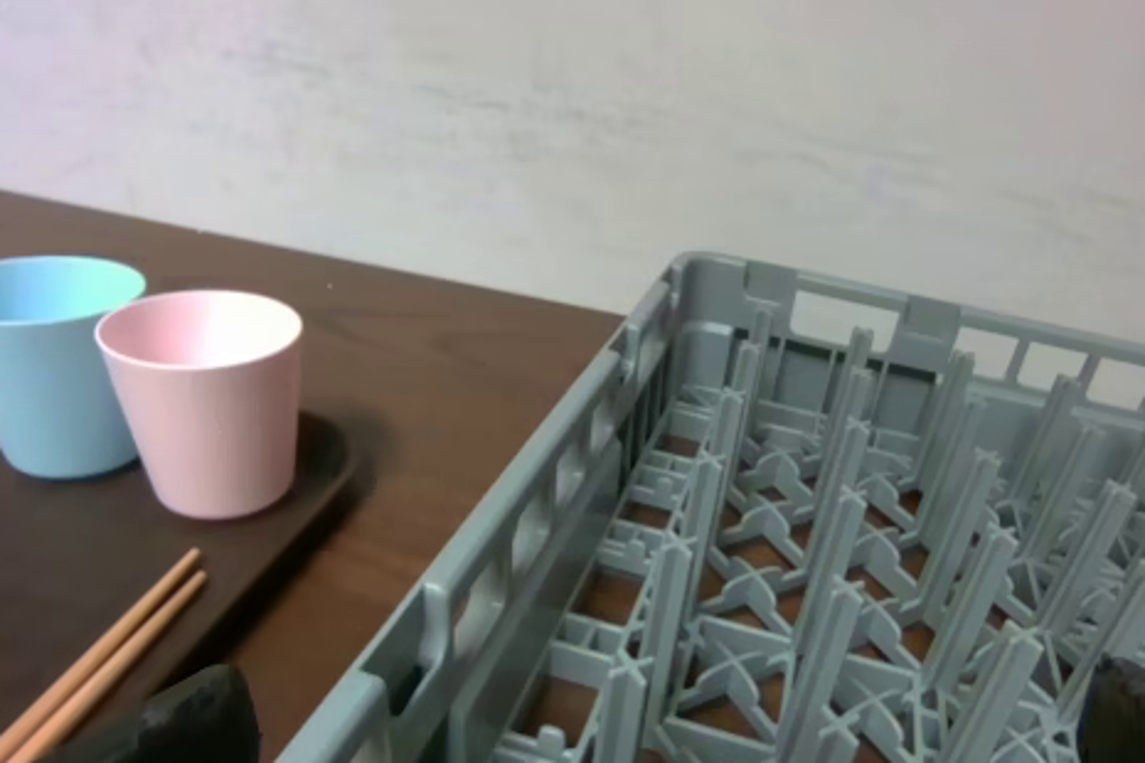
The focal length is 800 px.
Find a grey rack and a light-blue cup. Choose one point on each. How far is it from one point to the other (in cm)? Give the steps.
Grey rack: at (722, 668), depth: about 29.8 cm
Light-blue cup: at (38, 333), depth: about 31.4 cm
Gap across the image: about 29.9 cm
Depth gap = 31.4 - 29.8 = 1.6 cm
Distance = sqrt(gap across the image^2 + depth gap^2) = sqrt(29.9^2 + 1.6^2) = 29.9 cm
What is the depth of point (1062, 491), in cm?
44.1
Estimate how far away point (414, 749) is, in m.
0.084
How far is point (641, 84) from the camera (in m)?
0.545
